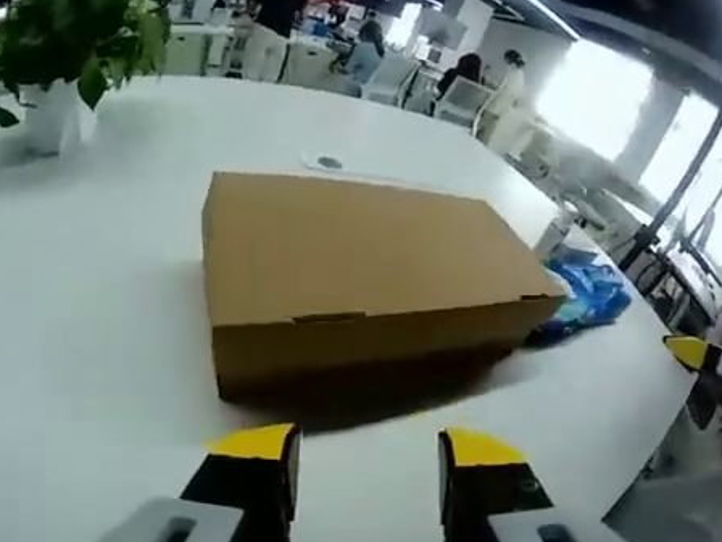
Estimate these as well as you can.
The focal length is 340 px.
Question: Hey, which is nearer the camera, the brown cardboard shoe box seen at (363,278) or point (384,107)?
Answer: The brown cardboard shoe box seen at (363,278) is closer to the camera.

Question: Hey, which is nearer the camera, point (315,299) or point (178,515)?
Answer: Point (178,515) is closer to the camera.

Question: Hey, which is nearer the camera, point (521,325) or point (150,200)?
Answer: Point (521,325) is closer to the camera.

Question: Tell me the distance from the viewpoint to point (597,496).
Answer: It's about 8.2 inches away.

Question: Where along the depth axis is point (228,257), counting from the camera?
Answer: Looks like 7.3 inches.

